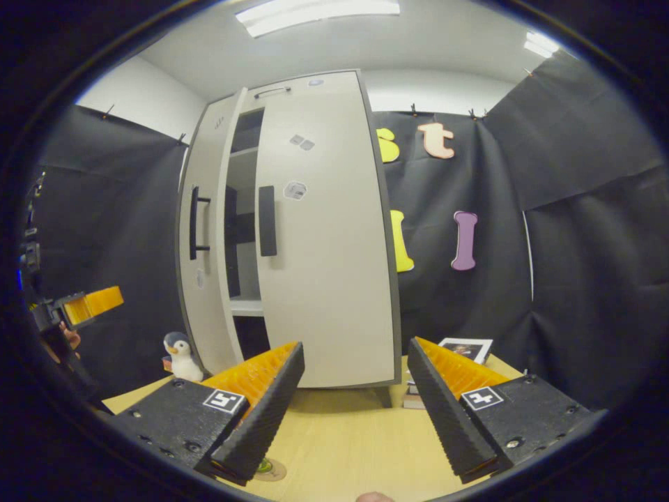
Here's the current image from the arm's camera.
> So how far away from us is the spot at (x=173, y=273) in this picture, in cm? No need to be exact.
67cm
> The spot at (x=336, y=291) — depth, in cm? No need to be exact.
42cm
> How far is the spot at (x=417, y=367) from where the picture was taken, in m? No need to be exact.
0.11m
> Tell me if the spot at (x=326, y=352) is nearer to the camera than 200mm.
no
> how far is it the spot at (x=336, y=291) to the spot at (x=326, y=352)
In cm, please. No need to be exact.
15cm
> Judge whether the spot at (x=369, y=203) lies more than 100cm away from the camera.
no
